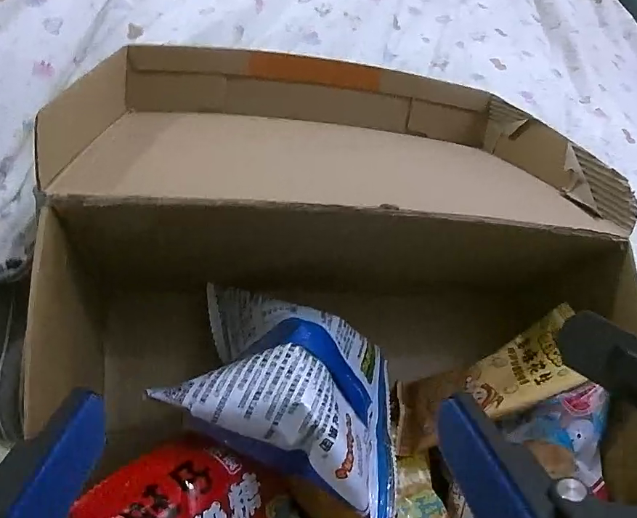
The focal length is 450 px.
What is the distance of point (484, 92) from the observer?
1.098ft

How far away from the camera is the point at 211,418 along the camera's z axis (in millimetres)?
155

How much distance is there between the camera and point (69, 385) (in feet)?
0.48

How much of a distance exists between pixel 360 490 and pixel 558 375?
0.360 feet

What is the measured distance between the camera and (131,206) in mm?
142

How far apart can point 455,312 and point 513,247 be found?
3.11 inches

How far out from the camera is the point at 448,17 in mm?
568

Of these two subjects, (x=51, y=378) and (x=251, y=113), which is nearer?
(x=51, y=378)

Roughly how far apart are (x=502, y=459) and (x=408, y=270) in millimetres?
152

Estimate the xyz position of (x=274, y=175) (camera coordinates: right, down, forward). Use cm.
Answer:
(-1.8, -3.4, 17.9)

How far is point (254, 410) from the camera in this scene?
155 millimetres

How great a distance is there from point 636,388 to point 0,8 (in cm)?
48.8

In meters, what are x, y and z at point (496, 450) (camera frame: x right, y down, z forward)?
(0.038, 0.039, 0.082)

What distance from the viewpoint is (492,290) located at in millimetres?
277

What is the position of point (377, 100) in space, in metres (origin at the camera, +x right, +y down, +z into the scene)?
(0.046, -0.119, 0.322)

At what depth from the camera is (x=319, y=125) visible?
305 millimetres

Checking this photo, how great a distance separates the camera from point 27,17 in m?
0.32

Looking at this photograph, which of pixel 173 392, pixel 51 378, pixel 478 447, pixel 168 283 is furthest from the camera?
pixel 168 283

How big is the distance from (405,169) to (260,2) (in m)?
0.40

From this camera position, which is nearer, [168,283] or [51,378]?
[51,378]

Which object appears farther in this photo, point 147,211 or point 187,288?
point 187,288

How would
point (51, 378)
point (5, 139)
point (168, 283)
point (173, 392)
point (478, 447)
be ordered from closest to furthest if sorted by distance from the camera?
point (478, 447), point (51, 378), point (173, 392), point (168, 283), point (5, 139)

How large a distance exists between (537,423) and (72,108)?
26.4 cm
